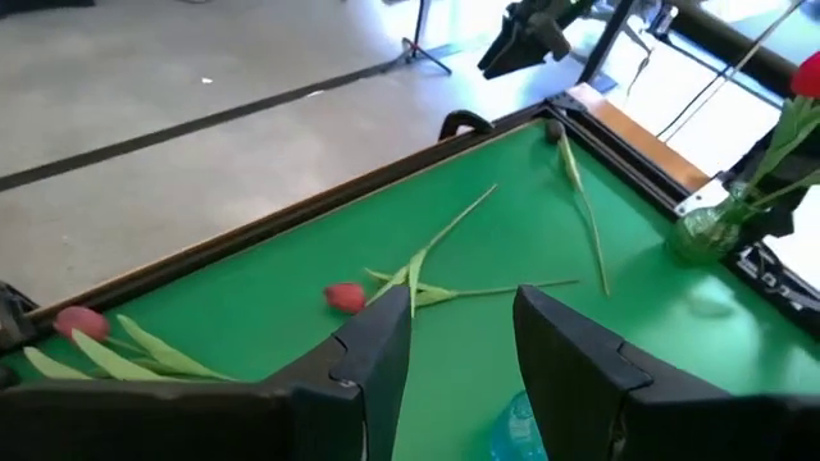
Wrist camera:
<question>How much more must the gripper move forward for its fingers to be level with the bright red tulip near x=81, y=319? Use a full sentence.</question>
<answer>Depth-wise, along the approach, the bright red tulip near x=81, y=319 lies in front of the fingers by 0.247 m.</answer>
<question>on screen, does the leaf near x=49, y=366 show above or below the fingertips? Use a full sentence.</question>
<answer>In the image, the leaf near x=49, y=366 is below the fingertips.</answer>
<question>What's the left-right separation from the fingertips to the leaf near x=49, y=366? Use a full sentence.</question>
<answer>The lateral offset of the leaf near x=49, y=366 from the gripper fingertips is 0.340 m to the left.</answer>
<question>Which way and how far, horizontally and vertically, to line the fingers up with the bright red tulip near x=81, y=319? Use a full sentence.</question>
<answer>Relative to where the gripper currently aims, the bright red tulip near x=81, y=319 lies 0.332 m to the left and 0.157 m down.</answer>
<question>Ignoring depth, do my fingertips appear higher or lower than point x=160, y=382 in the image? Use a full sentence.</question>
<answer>In the image, the fingertips appear higher than point x=160, y=382.</answer>
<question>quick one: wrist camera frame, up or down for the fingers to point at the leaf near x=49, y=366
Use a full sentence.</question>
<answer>In the gripper's camera frame, the direction toward the leaf near x=49, y=366 is down.</answer>
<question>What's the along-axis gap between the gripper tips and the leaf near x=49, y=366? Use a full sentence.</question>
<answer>For the fingertips to be even with the leaf near x=49, y=366, the arm must advance 0.211 m.</answer>
